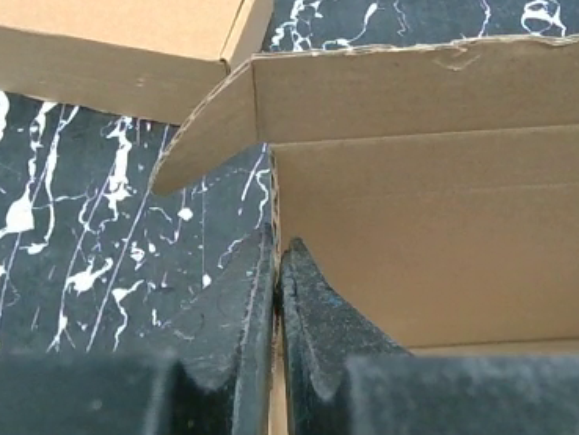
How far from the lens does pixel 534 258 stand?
207mm

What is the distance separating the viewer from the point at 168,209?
302 millimetres

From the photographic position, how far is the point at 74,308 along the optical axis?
0.28 metres

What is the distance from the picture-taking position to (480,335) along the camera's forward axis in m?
0.27

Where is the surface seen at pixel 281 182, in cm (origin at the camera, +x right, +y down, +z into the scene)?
(-0.2, -0.9, 16.5)

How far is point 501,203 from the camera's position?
0.18 meters

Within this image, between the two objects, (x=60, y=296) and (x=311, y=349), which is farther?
(x=60, y=296)

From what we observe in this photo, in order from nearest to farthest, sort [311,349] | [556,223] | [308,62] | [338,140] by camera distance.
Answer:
[311,349], [308,62], [338,140], [556,223]

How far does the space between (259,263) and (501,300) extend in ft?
0.47

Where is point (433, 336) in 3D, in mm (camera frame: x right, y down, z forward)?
(61, 50, 264)

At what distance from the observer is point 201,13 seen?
29.4 cm

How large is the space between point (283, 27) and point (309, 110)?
0.23 meters

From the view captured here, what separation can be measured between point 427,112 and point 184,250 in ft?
0.57

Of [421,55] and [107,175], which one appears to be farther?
[107,175]

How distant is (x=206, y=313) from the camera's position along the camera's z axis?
97 millimetres

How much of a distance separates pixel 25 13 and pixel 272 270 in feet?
0.77

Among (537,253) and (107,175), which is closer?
(537,253)

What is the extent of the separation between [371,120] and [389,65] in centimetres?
1.7

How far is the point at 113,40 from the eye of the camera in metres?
0.29

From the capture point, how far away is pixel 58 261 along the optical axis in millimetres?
288

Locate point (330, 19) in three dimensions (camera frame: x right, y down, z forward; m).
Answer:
(0.025, -0.119, 0.363)

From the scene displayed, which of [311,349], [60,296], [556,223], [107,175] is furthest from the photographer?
[107,175]

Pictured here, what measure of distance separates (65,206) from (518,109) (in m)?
0.23
